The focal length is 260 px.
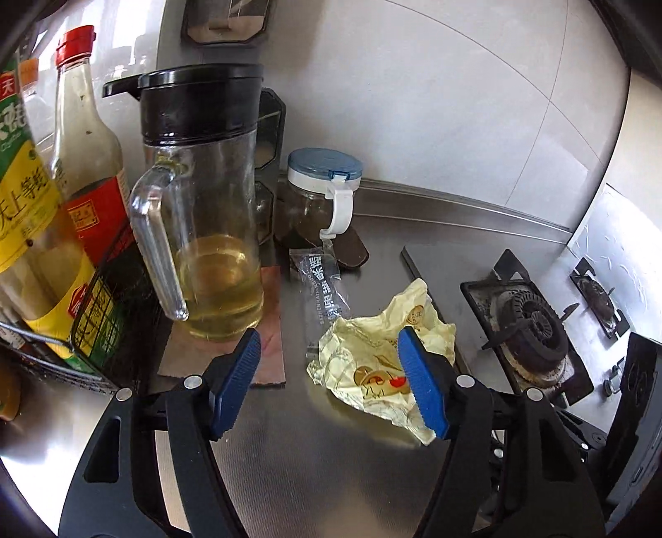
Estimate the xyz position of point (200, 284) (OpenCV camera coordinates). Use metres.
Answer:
(-0.087, 0.012, 0.153)

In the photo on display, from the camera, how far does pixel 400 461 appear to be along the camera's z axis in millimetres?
147

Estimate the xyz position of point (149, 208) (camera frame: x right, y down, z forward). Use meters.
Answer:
(-0.071, -0.023, 0.079)

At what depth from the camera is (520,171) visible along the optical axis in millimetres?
404

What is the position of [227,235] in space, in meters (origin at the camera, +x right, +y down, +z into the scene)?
(-0.062, -0.019, 0.143)

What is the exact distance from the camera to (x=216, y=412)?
0.206 ft

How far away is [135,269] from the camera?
0.157 meters

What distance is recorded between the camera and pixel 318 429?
0.527 ft

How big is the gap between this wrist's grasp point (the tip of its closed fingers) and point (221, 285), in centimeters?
8.4

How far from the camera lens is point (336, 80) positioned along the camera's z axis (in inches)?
10.37

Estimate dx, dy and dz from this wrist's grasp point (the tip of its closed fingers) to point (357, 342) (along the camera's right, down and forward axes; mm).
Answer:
(20, 23, 57)

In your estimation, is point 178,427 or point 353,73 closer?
point 178,427

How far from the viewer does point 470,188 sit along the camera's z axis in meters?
0.421

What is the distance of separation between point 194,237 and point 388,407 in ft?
0.528

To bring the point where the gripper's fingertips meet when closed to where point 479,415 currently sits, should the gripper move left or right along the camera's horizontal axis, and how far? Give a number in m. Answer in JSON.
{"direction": "right", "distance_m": 0.043}

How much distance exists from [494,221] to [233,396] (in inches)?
22.23

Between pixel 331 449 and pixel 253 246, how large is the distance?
158 millimetres

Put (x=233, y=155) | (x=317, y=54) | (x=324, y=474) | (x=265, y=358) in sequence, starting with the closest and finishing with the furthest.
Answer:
(x=233, y=155), (x=324, y=474), (x=265, y=358), (x=317, y=54)

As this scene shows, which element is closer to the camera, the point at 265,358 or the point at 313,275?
the point at 265,358

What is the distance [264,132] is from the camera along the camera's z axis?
0.210 metres

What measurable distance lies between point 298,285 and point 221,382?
19.0cm

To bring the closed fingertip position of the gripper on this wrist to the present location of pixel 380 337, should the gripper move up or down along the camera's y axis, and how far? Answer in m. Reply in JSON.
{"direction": "down", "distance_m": 0.021}

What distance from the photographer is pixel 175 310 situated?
0.109 metres

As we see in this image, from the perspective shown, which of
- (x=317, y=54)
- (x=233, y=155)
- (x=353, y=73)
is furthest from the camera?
(x=353, y=73)

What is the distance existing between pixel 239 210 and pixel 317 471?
0.182 metres

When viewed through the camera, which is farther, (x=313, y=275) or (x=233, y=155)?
(x=313, y=275)

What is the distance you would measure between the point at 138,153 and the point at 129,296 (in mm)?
168
